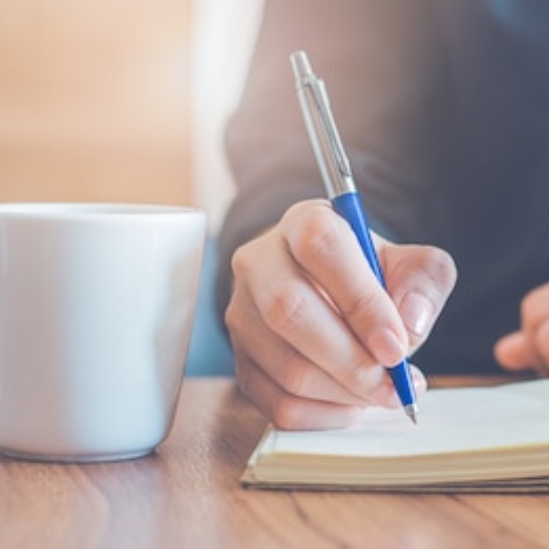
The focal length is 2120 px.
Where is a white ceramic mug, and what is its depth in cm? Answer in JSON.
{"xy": [57, 322], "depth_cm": 72.5}
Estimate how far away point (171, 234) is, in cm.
73.7
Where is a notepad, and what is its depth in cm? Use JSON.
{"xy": [453, 446], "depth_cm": 70.8}
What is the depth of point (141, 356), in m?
0.741
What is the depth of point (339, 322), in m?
0.764
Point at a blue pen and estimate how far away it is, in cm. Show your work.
Position in the image: (341, 190)
Opposite edges: (299, 51), (413, 421)
Apparent size = sqrt((413 - 299)^2 + (421 - 51)^2) = 387 px
Physical size ≈ 14.1 cm
Distance from the camera = focal length * physical size / apparent size = 2120 * 14.1 / 387 = 77.2 cm
